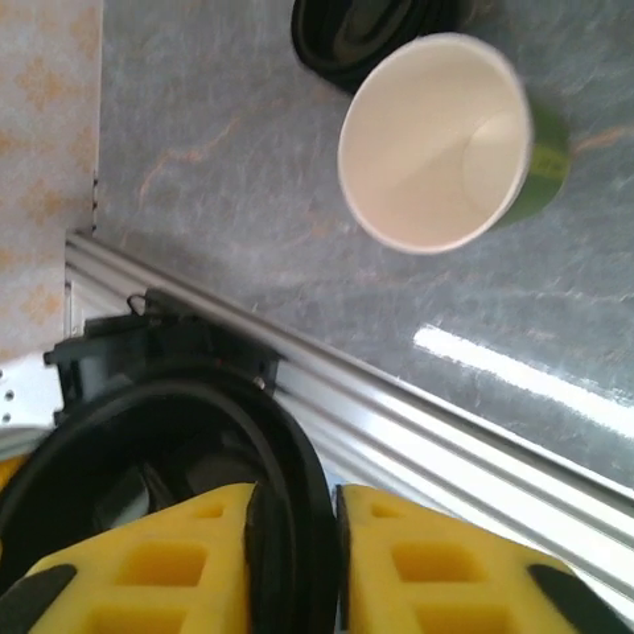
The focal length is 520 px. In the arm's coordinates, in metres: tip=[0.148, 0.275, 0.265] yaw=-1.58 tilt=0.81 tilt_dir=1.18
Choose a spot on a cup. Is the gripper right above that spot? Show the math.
Cup: at (436, 139)
Going straight down, the gripper lands at: (300, 506)
Offset right in the image: about -0.093 m, ignoring height (the point only appears right of the landing spot because of the viewpoint)
Offset up in the image: about 0.095 m
Image right, in the arm's axes = (cos(yaw), sin(yaw)) = (cos(-1.58), sin(-1.58)) = (-0.009, -1.000)
Image up, in the arm's axes = (-sin(yaw), cos(yaw)) = (1.000, -0.009)
Move = offset right * image right + offset up * image up = -0.093 * (-0.009, -1.000) + 0.095 * (1.000, -0.009) = (0.096, 0.092) m
Goal = tip + move = (0.148, 0.275) + (0.096, 0.092) = (0.244, 0.367) m
Distance to move = sqrt(0.096^2 + 0.092^2) = 0.133 m
Lined up (within 0.02 m)? 0.133 >= 0.02, so no
